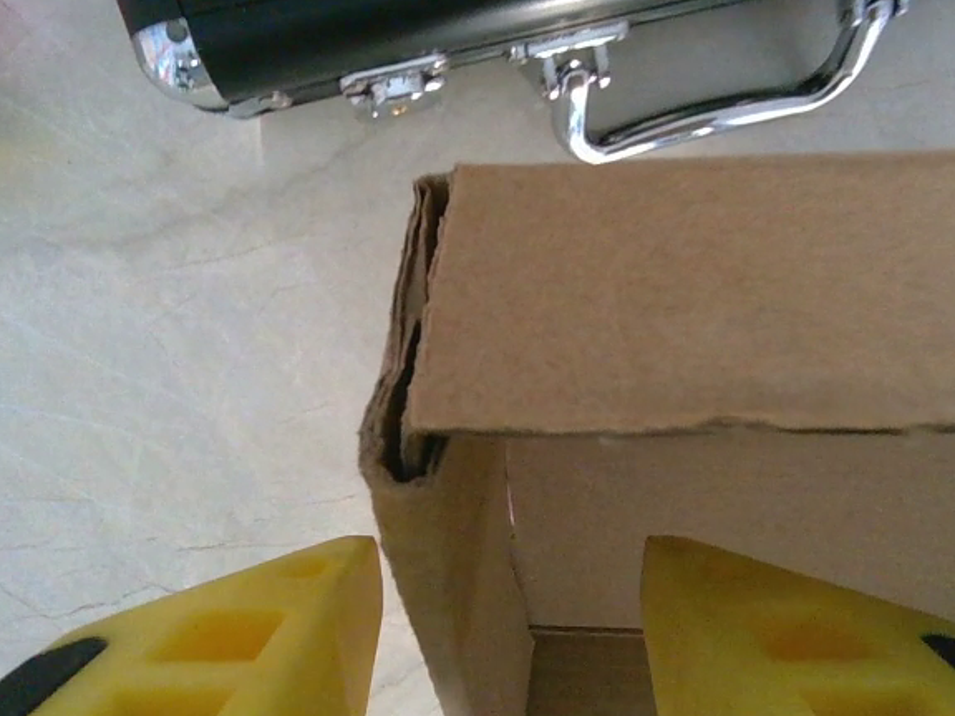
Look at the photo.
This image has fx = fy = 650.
To tow the paper box at (776, 360) further from the centre of the photo, which side of it should the rope be tied to, right or left? Format: JSON
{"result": "right"}

If this image were projected onto a see-through screen, is the paper box at (776, 360) on the right or left for viewers behind the screen? Format: JSON
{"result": "left"}

